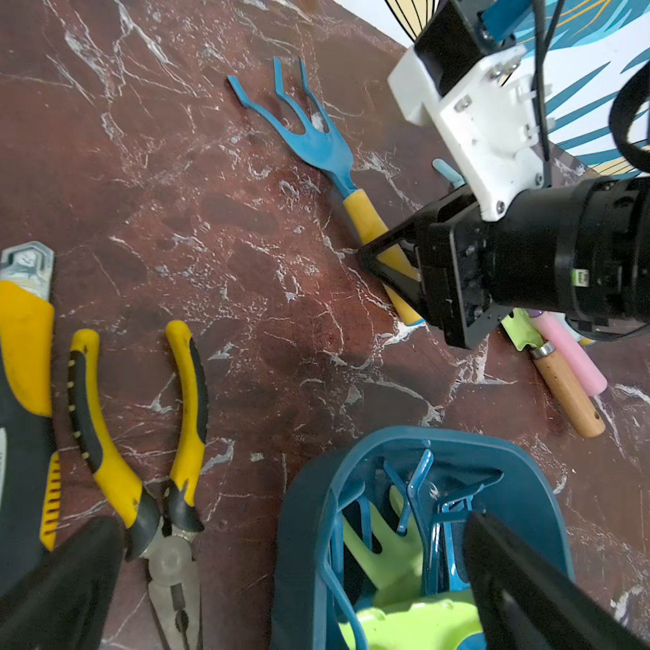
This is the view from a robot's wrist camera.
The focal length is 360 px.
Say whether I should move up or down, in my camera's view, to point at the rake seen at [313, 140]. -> Up.
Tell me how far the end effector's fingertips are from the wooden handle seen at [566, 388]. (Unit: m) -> 0.348 m.
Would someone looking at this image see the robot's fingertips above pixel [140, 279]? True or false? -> False.
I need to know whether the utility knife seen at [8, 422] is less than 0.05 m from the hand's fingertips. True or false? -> False.
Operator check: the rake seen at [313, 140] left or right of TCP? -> Right.
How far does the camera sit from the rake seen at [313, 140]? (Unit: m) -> 0.286 m.
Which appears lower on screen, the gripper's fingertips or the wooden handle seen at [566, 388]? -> The gripper's fingertips.
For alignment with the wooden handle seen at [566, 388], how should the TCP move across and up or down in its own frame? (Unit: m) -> 0.253 m to the right and 0.113 m down.
